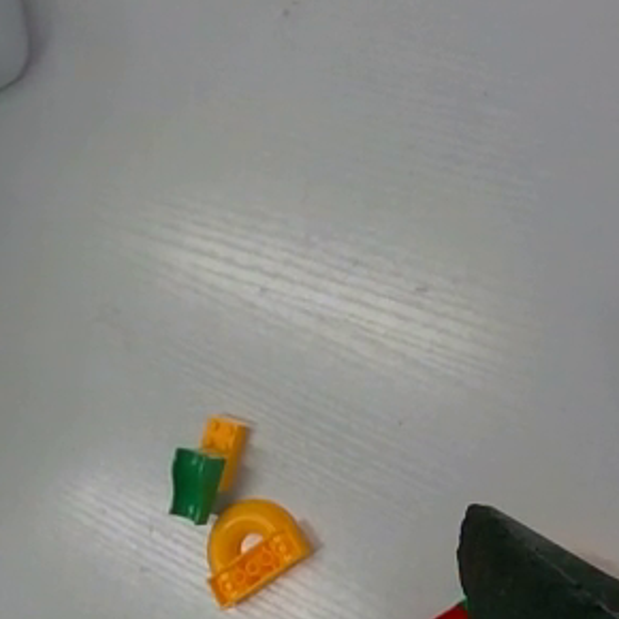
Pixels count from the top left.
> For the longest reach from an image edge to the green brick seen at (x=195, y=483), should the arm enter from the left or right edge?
Right.
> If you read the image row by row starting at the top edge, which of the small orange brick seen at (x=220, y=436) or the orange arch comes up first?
The small orange brick.
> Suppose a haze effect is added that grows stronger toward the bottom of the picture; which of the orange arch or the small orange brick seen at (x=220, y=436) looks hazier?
The orange arch.
